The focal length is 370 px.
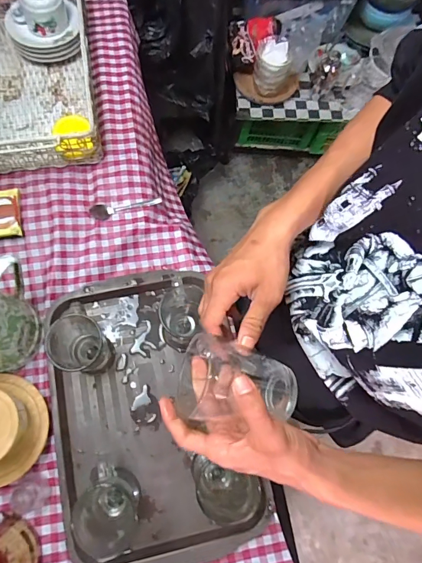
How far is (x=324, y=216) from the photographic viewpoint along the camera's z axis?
370mm

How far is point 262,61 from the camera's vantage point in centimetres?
109.8

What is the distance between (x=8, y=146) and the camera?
57.1 centimetres

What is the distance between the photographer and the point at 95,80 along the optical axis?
0.71m

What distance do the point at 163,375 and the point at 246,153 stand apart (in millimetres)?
1222

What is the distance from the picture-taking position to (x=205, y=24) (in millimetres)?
922

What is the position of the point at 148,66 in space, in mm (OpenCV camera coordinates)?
(-174, -587, 979)

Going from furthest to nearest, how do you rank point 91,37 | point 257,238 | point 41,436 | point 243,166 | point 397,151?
point 243,166
point 91,37
point 41,436
point 257,238
point 397,151

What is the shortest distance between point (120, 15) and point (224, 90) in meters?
0.52

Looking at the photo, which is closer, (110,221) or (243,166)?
(110,221)

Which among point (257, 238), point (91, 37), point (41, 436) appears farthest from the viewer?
point (91, 37)

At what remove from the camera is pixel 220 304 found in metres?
0.35

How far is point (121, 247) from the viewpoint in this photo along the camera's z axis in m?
0.64

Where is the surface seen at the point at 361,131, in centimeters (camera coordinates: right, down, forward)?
(14.8, -15.2, 38.7)

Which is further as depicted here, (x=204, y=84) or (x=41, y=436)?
(x=204, y=84)

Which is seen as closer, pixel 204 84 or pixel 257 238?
pixel 257 238

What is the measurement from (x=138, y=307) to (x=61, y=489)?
29.5 cm

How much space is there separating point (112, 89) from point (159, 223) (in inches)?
11.91

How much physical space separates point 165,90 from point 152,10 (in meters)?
0.22

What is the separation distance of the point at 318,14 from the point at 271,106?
31.8 centimetres

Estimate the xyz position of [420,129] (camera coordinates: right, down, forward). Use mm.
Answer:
(137, -102, 260)

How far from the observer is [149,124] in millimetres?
755

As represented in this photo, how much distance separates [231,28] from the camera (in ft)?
3.67
